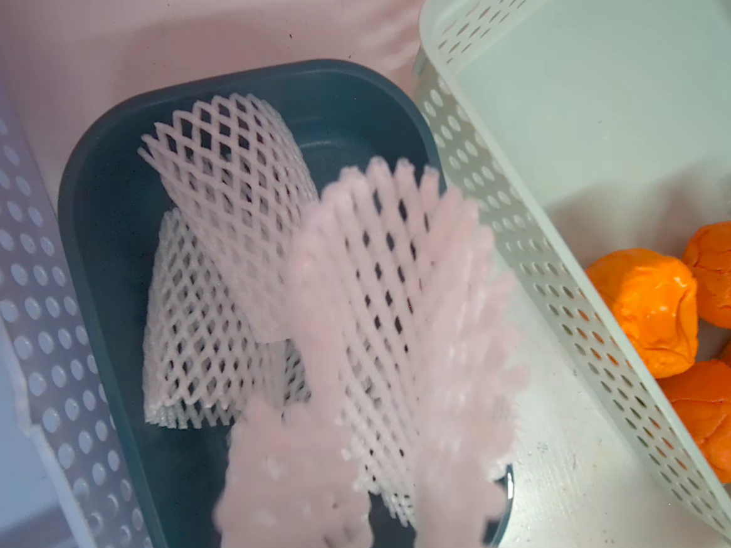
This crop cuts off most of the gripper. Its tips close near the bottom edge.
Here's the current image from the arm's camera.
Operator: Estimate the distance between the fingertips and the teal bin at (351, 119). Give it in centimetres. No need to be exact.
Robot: About 19 centimetres straight-line.
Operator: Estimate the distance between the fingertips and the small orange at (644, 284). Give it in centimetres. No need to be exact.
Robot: About 20 centimetres straight-line.
